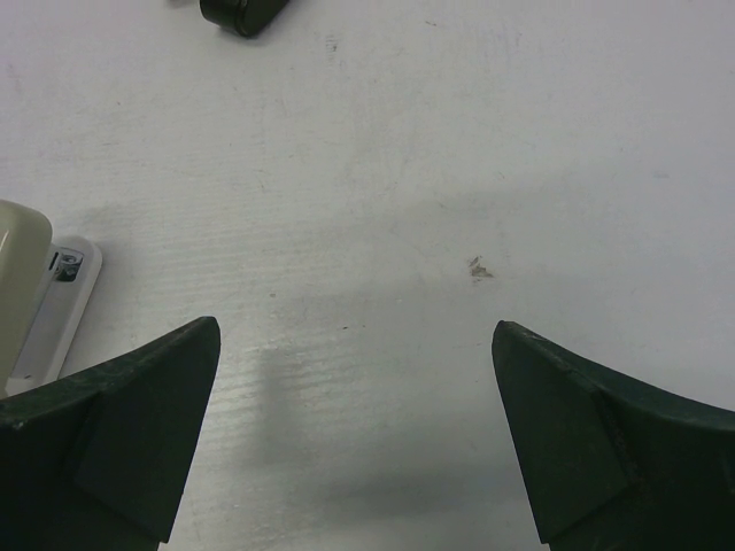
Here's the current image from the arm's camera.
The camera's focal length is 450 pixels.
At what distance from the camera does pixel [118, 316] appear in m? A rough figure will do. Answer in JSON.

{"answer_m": 0.19}

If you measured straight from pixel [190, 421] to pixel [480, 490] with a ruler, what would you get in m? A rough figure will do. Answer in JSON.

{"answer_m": 0.11}

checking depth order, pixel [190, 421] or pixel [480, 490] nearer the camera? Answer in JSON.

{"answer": "pixel [190, 421]"}

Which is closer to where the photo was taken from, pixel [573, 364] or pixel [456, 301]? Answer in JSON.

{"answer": "pixel [573, 364]"}

